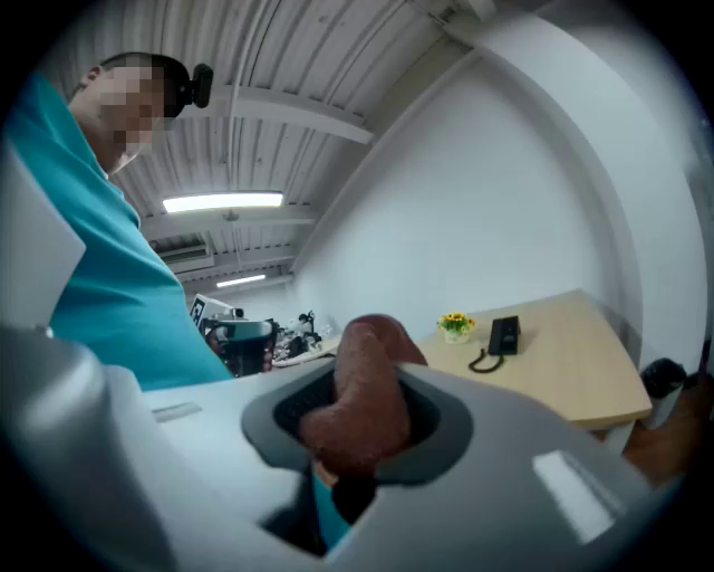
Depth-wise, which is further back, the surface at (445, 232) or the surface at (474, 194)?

The surface at (445, 232)

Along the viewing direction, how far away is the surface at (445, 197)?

1.18 m

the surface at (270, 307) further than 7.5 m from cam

No

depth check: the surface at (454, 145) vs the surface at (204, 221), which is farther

The surface at (204, 221)

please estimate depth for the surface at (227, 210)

1.62 m

